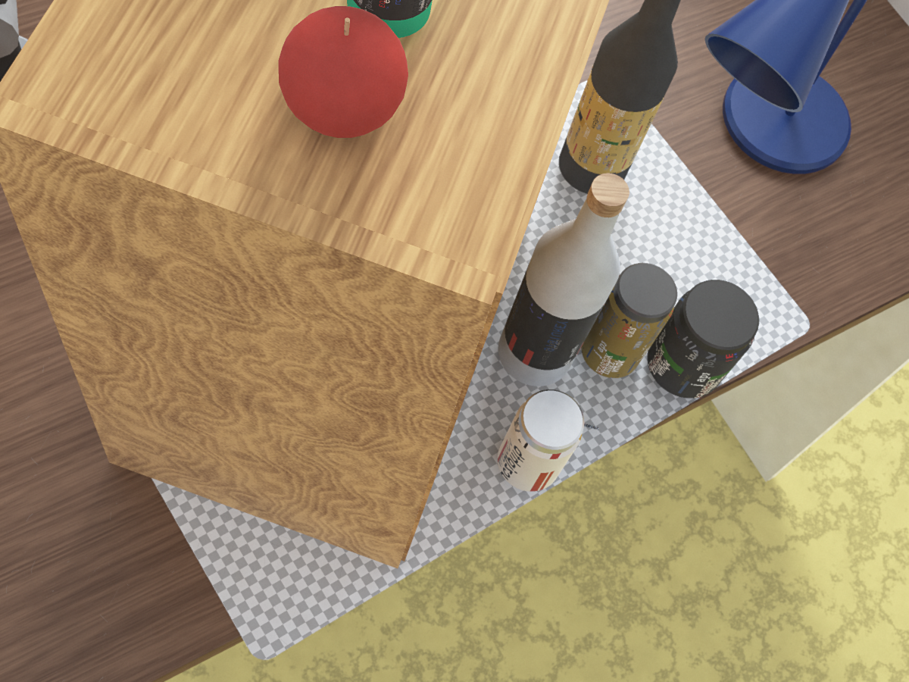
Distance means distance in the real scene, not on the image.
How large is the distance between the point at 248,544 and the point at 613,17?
0.75 meters

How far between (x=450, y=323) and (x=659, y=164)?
73.5 centimetres

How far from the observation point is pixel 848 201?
1.32 meters

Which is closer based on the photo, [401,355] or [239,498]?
[401,355]

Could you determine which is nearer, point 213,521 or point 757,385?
point 213,521

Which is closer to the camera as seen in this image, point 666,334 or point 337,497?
point 337,497

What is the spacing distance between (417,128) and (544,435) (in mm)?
441

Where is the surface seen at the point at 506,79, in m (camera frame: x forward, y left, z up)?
(0.662, -0.029, 0.146)

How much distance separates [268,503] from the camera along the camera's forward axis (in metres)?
1.03

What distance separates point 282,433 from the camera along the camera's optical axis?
86.4 centimetres

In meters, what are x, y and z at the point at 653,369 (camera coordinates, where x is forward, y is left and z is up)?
(1.179, -0.198, -0.028)

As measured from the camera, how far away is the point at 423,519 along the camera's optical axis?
109.7 cm

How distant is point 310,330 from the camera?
0.70 meters

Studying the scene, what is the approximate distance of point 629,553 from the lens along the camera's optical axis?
6.882 ft

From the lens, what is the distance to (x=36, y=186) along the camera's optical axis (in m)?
0.65

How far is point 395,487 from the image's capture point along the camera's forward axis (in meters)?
0.89

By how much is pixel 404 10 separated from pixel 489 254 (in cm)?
14.6

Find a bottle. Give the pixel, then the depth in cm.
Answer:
(564,289), 99.8 cm
